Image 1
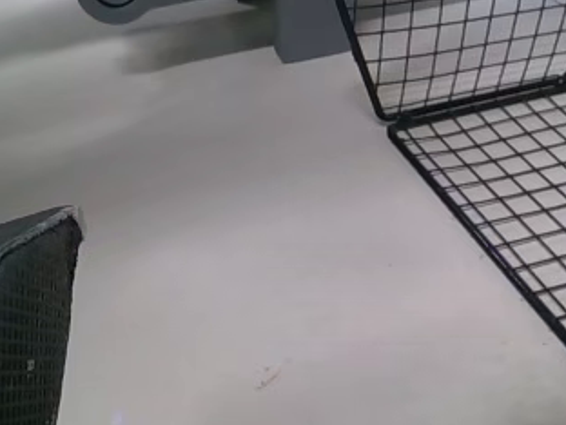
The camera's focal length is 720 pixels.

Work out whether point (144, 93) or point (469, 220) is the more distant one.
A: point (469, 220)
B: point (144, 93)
B
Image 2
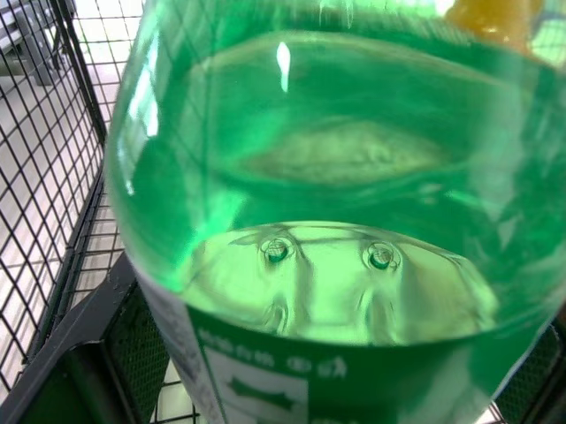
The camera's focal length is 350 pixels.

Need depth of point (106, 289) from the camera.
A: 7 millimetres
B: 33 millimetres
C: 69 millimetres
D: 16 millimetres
C
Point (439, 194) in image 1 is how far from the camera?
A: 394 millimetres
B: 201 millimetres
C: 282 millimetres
C
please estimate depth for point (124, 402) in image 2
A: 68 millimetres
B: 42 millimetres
A
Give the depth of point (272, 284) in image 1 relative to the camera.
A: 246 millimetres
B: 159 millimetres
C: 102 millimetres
A
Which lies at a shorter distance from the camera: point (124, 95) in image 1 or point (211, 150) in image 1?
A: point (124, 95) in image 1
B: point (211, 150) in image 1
B
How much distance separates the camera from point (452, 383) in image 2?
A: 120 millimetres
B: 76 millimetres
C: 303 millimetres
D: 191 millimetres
B
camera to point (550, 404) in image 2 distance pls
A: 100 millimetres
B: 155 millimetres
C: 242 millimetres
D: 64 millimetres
D
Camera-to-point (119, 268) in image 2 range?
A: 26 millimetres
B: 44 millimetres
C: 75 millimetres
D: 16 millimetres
C
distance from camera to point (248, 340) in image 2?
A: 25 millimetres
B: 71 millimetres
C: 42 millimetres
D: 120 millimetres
B
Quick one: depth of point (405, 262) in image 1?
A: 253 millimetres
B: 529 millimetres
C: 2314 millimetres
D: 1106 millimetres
A
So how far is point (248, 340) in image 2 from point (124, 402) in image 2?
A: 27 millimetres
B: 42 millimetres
A
